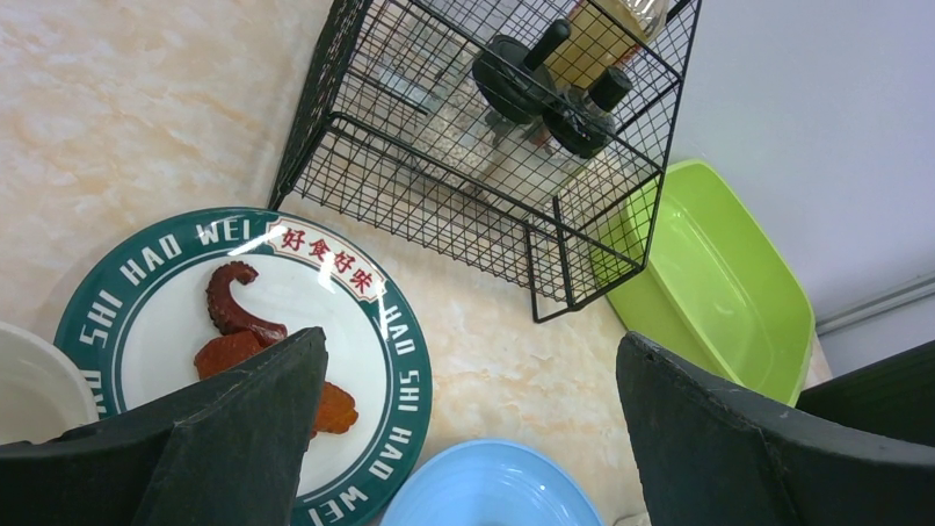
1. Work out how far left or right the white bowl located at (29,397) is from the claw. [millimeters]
Left 161 mm.
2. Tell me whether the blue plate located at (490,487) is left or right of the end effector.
Right.
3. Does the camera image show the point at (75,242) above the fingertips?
Yes.
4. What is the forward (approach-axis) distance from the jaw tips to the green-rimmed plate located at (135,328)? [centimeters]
About 6 cm.
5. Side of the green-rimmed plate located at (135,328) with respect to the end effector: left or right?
Left.
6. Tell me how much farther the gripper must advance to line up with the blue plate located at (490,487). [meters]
About 0.03 m.
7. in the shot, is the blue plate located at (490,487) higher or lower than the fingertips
Lower.
